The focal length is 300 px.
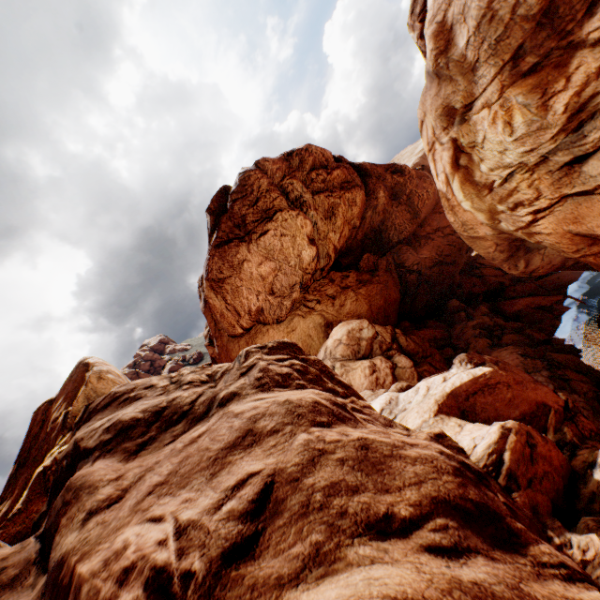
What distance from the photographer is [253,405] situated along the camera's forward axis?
942 cm

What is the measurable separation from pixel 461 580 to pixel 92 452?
10686 millimetres

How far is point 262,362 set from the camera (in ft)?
43.7

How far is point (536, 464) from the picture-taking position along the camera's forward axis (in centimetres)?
919

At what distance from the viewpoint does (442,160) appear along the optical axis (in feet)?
60.7

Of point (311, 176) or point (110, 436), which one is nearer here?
point (110, 436)

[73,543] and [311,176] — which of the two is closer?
[73,543]

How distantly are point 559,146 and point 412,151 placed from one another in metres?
33.4

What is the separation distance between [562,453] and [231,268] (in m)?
27.1

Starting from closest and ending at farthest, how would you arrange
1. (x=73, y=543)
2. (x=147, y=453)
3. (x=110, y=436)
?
1. (x=73, y=543)
2. (x=147, y=453)
3. (x=110, y=436)

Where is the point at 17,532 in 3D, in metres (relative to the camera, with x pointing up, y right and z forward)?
(-13.06, -15.84, 16.81)

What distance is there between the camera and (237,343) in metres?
32.9

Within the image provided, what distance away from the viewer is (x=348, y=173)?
3231 cm

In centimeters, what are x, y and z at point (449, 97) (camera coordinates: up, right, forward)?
(1098, 809, 1623)

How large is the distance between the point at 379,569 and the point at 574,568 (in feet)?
12.3

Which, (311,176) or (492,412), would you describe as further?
(311,176)

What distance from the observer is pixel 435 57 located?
1578 cm

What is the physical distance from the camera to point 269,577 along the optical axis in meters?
4.56

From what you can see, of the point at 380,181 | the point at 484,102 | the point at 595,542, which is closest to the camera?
the point at 595,542

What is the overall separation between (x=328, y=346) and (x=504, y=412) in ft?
50.4

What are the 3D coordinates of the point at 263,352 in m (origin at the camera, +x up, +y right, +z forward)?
(-2.51, -1.74, 14.46)

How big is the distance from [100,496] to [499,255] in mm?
22440

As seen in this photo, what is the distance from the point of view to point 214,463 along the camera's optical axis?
7.07m
